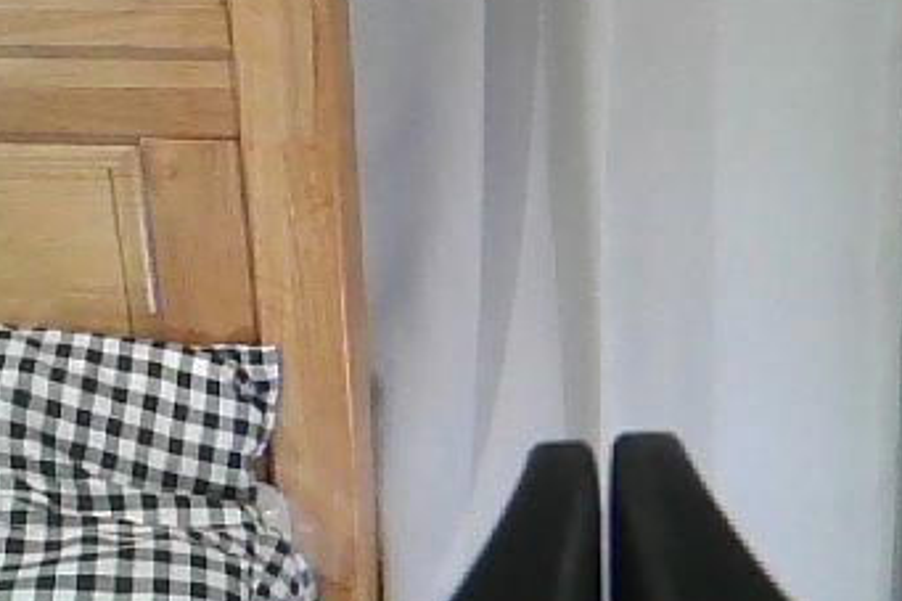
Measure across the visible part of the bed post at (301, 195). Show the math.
Physical size ≈ 6.9 cm
Edge pixels: (248, 199), (356, 191)
Apparent size = √((356 − 248)² + (199 − 191)²) = 108 px
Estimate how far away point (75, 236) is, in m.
0.858
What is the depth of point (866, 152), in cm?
93.2
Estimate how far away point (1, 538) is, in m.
0.748
